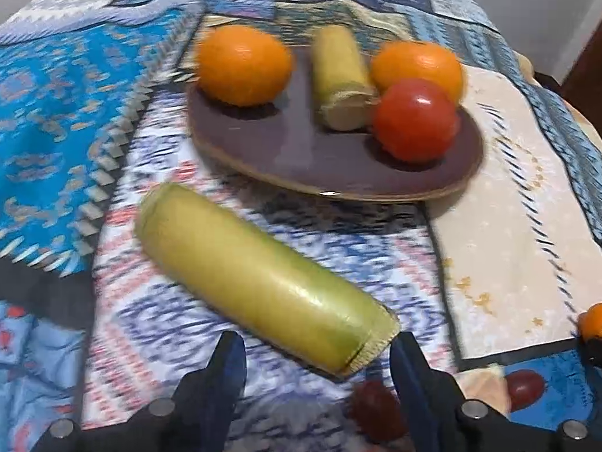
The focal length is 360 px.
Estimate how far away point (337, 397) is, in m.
0.14
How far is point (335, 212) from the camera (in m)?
0.18
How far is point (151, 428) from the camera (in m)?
0.07
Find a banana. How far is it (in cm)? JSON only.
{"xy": [262, 280], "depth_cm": 12.9}
